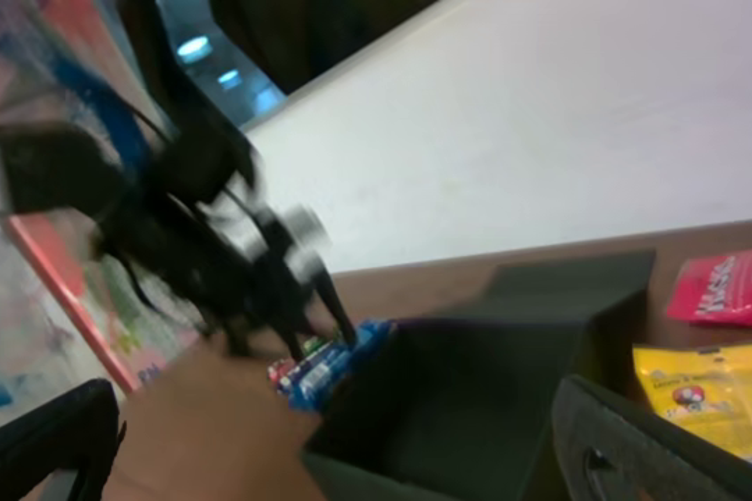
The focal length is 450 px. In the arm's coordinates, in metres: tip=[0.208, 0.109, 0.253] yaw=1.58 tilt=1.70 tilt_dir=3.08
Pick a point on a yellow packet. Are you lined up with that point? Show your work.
Yellow packet: pixel (712, 387)
Where the gripper would land if lowered straight down: below the picture
Gap right in the picture ≈ 0.172 m
Gap up in the picture ≈ 0.186 m
Picture right, in the arm's axes = (cos(yaw), sin(yaw)) = (cos(1.58), sin(1.58)) = (-0.009, 1.000)
Picture up, in the arm's axes = (-sin(yaw), cos(yaw)) = (-1.000, -0.009)
Move = gap right × picture right + gap up × picture up = 0.172 × (-0.009, 1.000) + 0.186 × (-1.000, -0.009) = (-0.188, 0.170) m
New position = tip + move = (0.208, 0.109) + (-0.188, 0.170) = (0.020, 0.279) m
Distance to move = √((-0.188)² + 0.170²) = 0.253 m
Lined up (within 0.02 m)? 0.253 ≥ 0.02, so no
